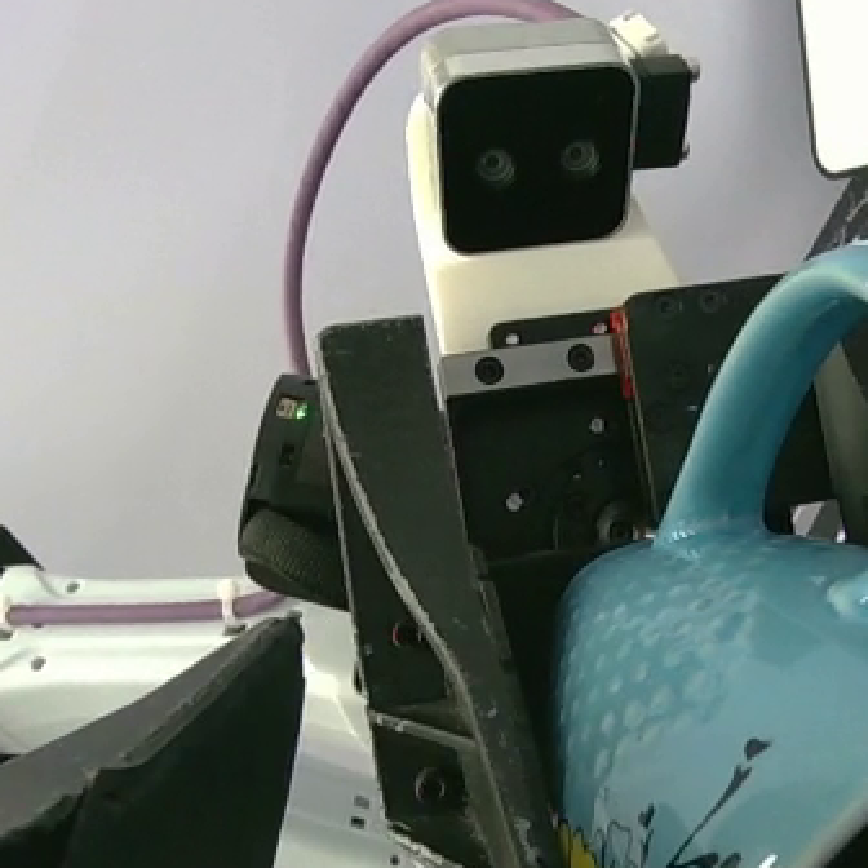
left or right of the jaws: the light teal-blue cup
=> Right.
